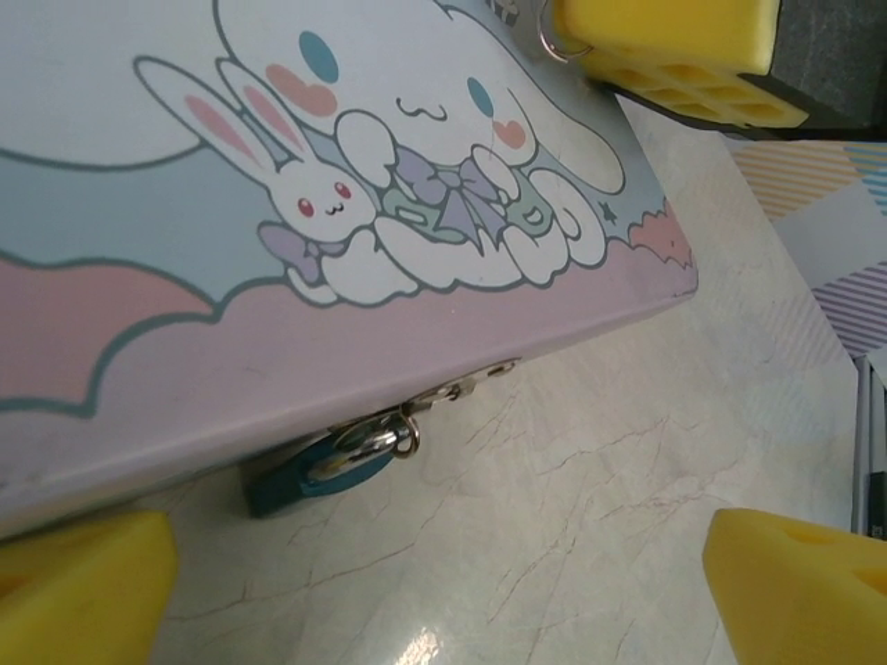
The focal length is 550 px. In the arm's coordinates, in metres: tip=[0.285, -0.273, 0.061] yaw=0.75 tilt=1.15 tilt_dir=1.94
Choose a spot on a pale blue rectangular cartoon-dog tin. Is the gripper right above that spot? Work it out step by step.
Pale blue rectangular cartoon-dog tin: at (291, 214)
Spot straight below the gripper: (311, 572)
Gap right in the picture ~ -0.044 m
Gap up in the picture ~ 0.027 m
Picture right, in the arm's axes = (cos(yaw), sin(yaw)) = (cos(0.75), sin(0.75)) = (0.732, 0.682)
Picture up, in the arm's axes = (-sin(yaw), cos(yaw)) = (-0.682, 0.732)
Move = gap right * picture right + gap up * picture up = -0.044 * (0.732, 0.682) + 0.027 * (-0.682, 0.732) = (-0.051, -0.010) m
Target = tip + move = (0.285, -0.273) + (-0.051, -0.010) = (0.234, -0.283) m
Distance to move = sqrt((-0.051)**2 + (-0.010)**2) = 0.052 m
Lined up (within 0.02 m)? 0.052 >= 0.02, so no
